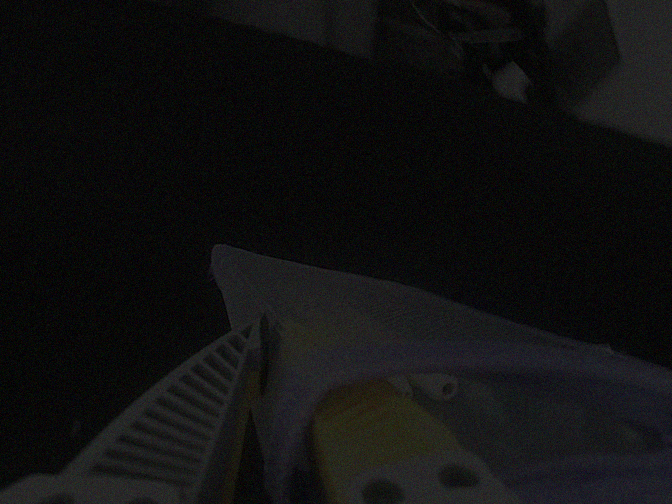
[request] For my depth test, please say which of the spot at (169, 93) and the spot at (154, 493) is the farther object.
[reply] The spot at (169, 93)
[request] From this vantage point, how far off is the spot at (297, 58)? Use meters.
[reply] 0.384 meters
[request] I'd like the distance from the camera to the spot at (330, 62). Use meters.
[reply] 0.389 meters
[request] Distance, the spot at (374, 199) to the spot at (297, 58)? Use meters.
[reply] 0.131 meters
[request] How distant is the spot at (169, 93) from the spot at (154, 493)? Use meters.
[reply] 0.333 meters
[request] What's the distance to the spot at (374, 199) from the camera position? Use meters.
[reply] 0.357 meters
